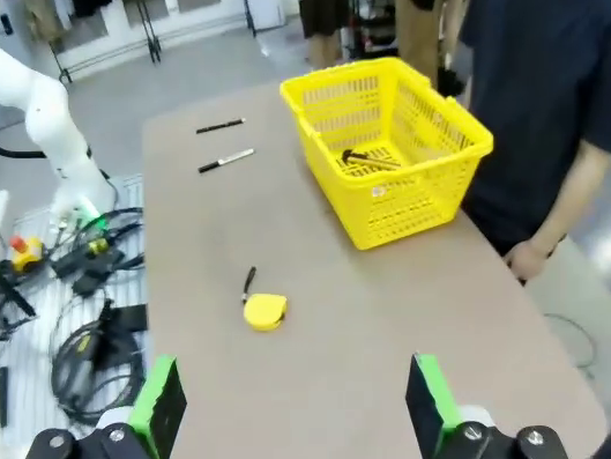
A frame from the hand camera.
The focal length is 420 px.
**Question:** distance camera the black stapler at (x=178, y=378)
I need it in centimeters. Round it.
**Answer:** I'd need a view that shows the black stapler, and this one doesn't.

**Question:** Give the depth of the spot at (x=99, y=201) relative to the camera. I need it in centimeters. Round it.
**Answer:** The spot at (x=99, y=201) has a depth from the camera of 104 cm.

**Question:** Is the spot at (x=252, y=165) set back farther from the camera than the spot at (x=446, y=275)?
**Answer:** yes

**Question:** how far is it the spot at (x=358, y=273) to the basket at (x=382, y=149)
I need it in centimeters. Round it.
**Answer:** As the crow flies, the spot at (x=358, y=273) to the basket at (x=382, y=149) is 33 cm.

